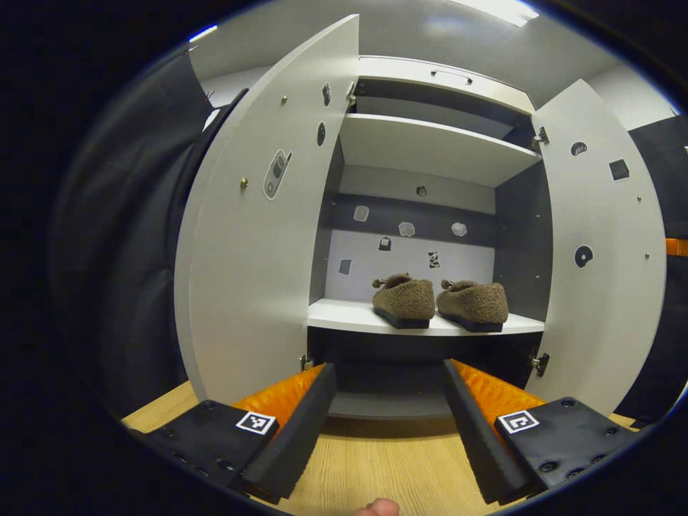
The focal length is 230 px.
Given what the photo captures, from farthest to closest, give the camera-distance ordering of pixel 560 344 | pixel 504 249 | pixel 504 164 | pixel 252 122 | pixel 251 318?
pixel 504 249 > pixel 504 164 > pixel 560 344 > pixel 251 318 > pixel 252 122

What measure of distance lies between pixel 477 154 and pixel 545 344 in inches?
20.63

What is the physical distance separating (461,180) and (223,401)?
77.5cm

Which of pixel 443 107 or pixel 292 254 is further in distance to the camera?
pixel 443 107

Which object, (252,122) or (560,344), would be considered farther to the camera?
(560,344)

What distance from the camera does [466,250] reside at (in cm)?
60.7

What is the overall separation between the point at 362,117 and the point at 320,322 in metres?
0.467

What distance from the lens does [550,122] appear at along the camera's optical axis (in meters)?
0.271

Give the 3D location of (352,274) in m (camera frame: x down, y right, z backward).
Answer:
(0.051, 0.024, -0.635)

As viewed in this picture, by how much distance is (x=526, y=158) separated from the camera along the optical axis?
376 millimetres

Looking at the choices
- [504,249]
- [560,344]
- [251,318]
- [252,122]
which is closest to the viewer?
[252,122]

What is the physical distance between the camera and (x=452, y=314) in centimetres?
35.9

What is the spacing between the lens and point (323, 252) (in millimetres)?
558

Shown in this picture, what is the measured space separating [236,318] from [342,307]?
1.205ft

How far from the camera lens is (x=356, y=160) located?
616 mm

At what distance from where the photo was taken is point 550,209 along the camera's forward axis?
1.090 ft

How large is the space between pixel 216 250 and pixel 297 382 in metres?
0.098

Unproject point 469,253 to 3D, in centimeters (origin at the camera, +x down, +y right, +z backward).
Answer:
(-1.7, 36.8, -60.6)

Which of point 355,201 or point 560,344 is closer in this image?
point 560,344

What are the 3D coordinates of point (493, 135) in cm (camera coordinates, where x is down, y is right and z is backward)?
(-44.7, 43.8, -50.4)

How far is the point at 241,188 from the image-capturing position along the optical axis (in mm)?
137

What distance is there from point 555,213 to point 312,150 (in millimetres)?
474

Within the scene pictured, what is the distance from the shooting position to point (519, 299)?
0.429 metres
